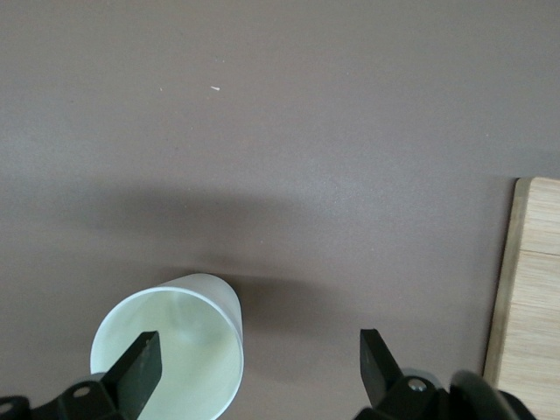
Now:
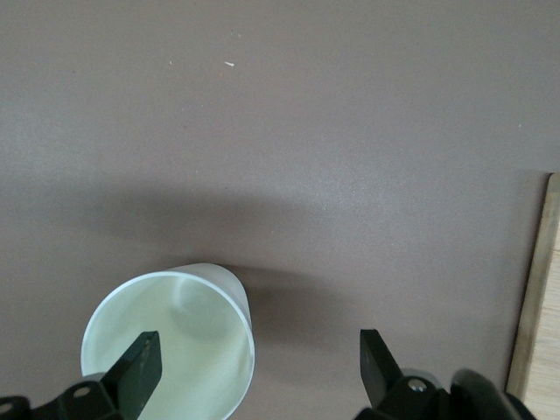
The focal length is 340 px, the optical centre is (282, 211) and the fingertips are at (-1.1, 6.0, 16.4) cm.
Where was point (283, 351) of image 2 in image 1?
[276, 350]
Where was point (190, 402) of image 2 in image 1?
[187, 400]
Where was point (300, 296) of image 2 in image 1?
[292, 295]
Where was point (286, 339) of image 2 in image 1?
[278, 339]
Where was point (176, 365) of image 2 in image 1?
[175, 366]
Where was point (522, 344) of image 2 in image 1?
[495, 337]
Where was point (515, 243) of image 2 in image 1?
[487, 244]
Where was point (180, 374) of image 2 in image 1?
[179, 375]
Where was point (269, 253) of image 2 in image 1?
[263, 253]
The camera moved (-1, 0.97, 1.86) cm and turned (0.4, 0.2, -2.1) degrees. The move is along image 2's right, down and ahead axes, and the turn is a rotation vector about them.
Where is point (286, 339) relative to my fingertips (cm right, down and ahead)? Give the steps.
In image 1: (278, 339)
Lens distortion: small
Corrected for the turn = (278, 339) rotated by (-0.4, -0.2, 2.1) degrees = (272, 341)
Disparity in x = 272 - 286 = -14 px
Pixels from centre = 272 - 282 = -10 px
Depth = (focal length · move right - pixels from centre · move ahead) / disparity = (340 · (-1) - (-10) · 1.86) / (-14) = (-340 - (-18.6)) / (-14) = -321.4 / (-14) = 23.0 cm
Right of the camera = (x - centre x) · depth / focal length = (286 - 282) · 23.0 / 340 = 0.3 cm
Down from the camera = (y - centre y) · depth / focal length = (339 - 211) · 23.0 / 340 = 8.7 cm
Offset = (right, down, depth) - fingertips = (0.3, 8.7, 23.0) - (-1.1, 6.0, 16.4) = (1.4, 2.7, 6.6) cm
If I closed now, would that point be between the fingertips? no
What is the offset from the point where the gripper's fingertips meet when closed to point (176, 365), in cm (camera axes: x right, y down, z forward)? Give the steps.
In image 1: (175, 366)
Lens distortion: small
Corrected for the turn = (175, 366) rotated by (-0.4, -0.2, 2.1) degrees = (168, 365)
Disparity in x = 168 - 176 = -8 px, too small to triangulate
Depth by eye ≈ 19.5 cm
Right of the camera = (x - centre x) · depth / focal length = (176 - 282) · 19.5 / 340 = -6.1 cm
Down from the camera = (y - centre y) · depth / focal length = (365 - 211) · 19.5 / 340 = 8.8 cm
Offset = (right, down, depth) - fingertips = (-6.1, 8.8, 19.5) - (-1.1, 6.0, 16.4) = (-5.0, 2.8, 3.1) cm
If I closed now, would that point be between the fingertips? no
